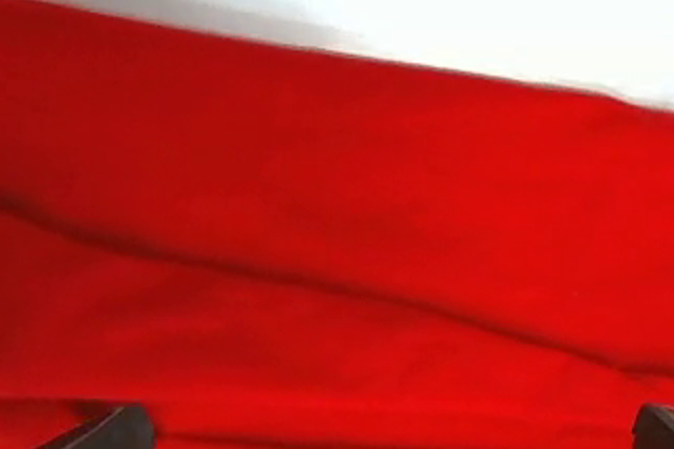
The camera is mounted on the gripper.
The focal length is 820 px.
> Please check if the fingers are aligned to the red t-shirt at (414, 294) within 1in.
No
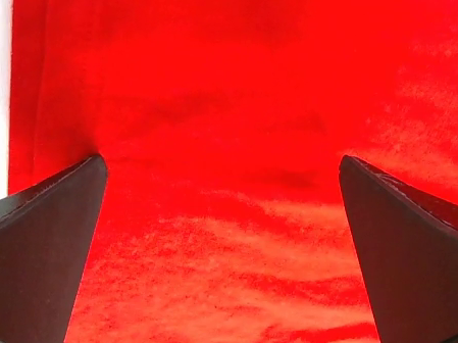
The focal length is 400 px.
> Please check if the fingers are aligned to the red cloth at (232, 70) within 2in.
Yes
